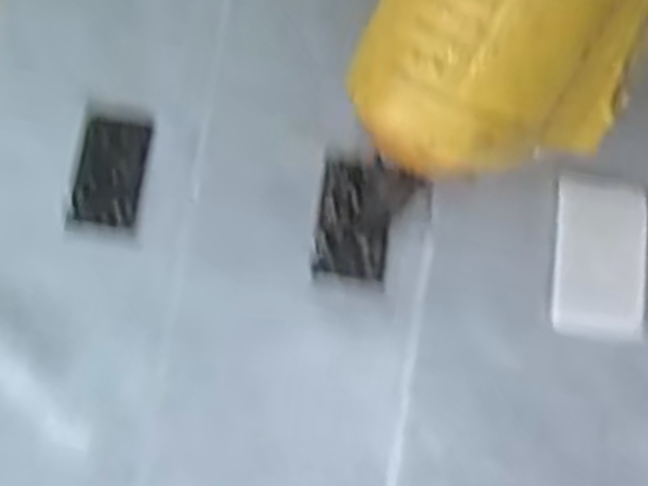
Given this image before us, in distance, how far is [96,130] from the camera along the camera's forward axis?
22.4cm

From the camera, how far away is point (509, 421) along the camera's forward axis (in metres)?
0.214

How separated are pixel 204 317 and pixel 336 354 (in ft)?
0.097

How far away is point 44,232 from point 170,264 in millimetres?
29

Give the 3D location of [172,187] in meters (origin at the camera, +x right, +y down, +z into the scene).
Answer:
(-0.034, -0.012, 0.222)

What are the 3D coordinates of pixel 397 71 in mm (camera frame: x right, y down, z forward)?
(13, -32, 183)

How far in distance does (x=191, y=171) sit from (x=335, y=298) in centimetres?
4.3

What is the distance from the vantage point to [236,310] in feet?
0.710

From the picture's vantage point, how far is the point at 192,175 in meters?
0.223

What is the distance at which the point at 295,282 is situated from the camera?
0.218 metres

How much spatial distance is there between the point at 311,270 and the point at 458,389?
0.129 ft

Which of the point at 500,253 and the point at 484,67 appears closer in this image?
the point at 484,67

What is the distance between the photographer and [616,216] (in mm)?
220

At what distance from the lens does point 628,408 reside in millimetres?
215

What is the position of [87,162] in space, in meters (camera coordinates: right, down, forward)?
(-0.053, -0.018, 0.222)

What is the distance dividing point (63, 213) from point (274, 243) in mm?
47

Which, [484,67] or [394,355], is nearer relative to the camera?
[484,67]

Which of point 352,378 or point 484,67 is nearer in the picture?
point 484,67

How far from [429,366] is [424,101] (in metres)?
0.060

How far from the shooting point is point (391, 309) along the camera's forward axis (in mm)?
216

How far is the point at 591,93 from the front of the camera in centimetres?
19.5
